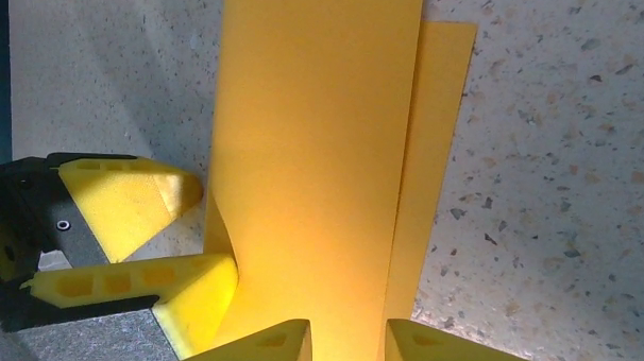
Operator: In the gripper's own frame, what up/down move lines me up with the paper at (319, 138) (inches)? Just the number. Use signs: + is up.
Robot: 1
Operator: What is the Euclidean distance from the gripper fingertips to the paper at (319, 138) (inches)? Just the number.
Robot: 3
